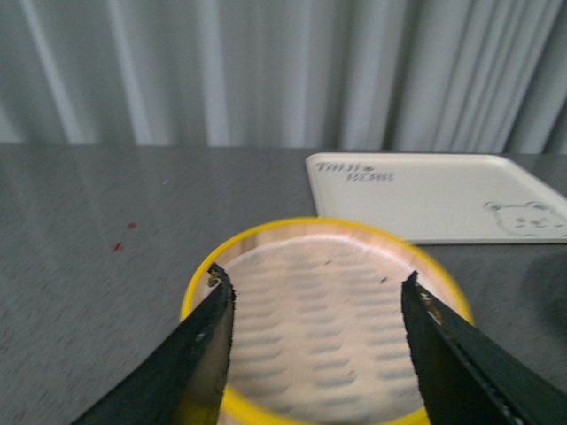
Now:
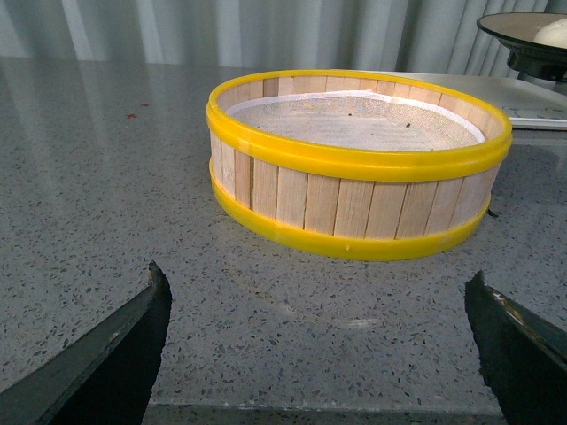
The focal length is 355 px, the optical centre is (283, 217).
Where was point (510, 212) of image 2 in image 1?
hidden
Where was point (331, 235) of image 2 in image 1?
out of view
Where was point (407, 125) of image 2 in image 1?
[383, 280]
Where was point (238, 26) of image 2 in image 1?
[226, 110]
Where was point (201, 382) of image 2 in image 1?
out of view
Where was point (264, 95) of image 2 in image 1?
[244, 250]
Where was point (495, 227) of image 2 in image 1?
out of view
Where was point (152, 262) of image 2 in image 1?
out of view
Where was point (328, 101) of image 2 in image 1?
[306, 245]
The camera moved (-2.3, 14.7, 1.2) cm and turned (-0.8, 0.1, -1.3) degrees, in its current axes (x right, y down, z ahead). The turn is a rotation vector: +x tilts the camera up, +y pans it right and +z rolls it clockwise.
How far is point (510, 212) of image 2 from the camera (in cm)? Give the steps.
Same point in image 1: hidden, so can't triangulate
Estimated depth ~ 26.5 cm
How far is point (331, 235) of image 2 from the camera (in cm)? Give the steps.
Same point in image 1: out of view, so can't triangulate
Estimated depth ~ 20.3 cm
